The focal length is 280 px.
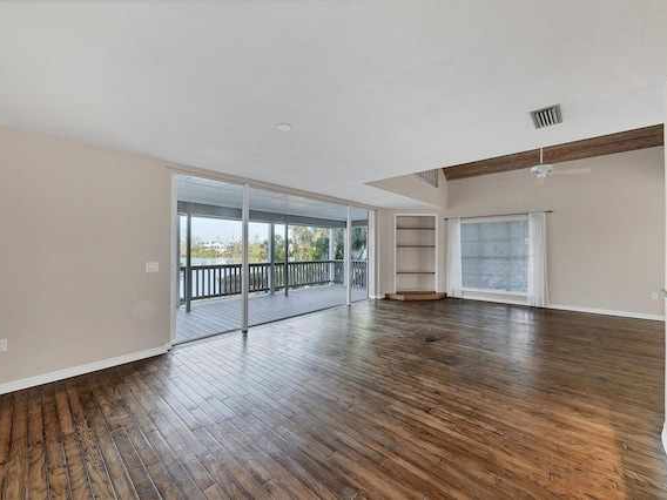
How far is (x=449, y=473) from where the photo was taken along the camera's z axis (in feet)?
5.25

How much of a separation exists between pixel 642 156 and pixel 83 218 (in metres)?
8.60

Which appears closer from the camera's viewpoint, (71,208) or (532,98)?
(532,98)

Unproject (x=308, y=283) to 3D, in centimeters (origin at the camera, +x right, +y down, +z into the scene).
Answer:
(-75, 105, 891)

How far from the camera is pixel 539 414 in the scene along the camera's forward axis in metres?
2.14

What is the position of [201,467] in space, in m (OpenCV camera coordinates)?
(-0.77, 1.29, 1.71)

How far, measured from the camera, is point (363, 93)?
200 cm

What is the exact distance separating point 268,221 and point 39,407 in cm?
578

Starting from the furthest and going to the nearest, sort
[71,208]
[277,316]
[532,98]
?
[277,316] > [71,208] > [532,98]

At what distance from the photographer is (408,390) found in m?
2.57

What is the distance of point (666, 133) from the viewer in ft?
5.70

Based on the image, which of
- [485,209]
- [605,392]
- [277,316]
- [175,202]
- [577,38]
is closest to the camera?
[577,38]

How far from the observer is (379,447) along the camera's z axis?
1.83m

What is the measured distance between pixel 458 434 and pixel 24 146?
4.45 m

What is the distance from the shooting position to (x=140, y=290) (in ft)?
11.3

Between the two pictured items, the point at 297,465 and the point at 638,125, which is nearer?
the point at 297,465

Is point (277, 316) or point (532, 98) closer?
point (532, 98)

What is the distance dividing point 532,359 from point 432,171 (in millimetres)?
4660

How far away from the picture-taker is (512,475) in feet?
5.13

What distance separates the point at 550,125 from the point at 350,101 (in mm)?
1839

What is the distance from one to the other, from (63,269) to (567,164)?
846 cm

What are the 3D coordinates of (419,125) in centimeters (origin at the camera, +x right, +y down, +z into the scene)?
(80, -114, 253)

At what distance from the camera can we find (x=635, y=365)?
2.98 m
